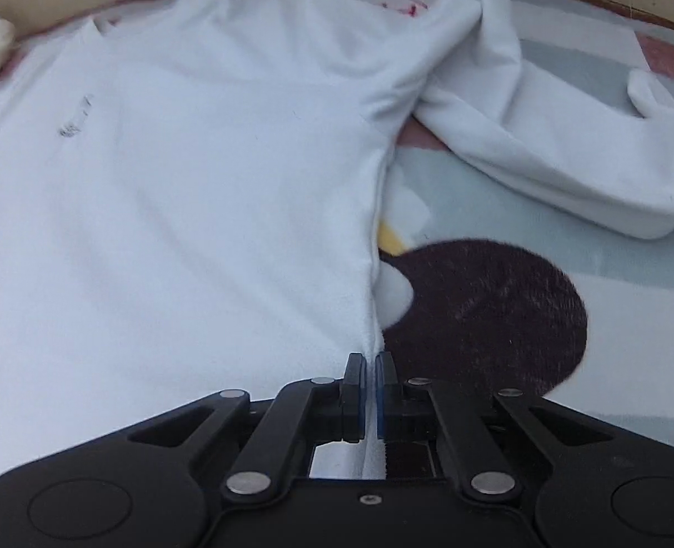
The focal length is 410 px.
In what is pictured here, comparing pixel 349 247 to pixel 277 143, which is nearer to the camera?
pixel 349 247

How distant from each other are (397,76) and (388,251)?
0.382ft

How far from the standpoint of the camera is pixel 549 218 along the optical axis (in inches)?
8.11

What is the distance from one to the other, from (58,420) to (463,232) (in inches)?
9.77

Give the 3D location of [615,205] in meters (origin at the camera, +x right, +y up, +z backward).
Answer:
(0.151, 0.037, -0.190)

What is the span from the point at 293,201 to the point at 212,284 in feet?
0.204

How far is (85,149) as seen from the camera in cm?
28.2

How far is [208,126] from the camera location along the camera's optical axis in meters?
0.265

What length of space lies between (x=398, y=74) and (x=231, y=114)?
4.54 inches

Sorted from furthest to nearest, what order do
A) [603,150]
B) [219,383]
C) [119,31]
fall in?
[119,31], [603,150], [219,383]

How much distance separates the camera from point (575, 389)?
6.59 inches

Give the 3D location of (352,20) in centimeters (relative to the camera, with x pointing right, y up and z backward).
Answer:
(0.8, 19.9, -28.6)

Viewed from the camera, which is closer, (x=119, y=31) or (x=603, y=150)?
(x=603, y=150)

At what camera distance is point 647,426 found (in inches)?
6.00

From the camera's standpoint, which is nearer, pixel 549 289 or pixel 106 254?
pixel 549 289

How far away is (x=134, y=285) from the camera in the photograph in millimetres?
216

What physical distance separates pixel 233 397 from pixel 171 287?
0.451ft

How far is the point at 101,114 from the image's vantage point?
300mm

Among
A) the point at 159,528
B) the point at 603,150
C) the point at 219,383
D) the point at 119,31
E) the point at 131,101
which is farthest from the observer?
the point at 119,31

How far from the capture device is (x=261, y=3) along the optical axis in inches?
13.38

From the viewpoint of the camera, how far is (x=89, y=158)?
27.5cm

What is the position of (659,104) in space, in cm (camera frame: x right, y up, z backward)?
(23.9, 12.8, -22.5)

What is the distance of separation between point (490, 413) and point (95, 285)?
0.226m
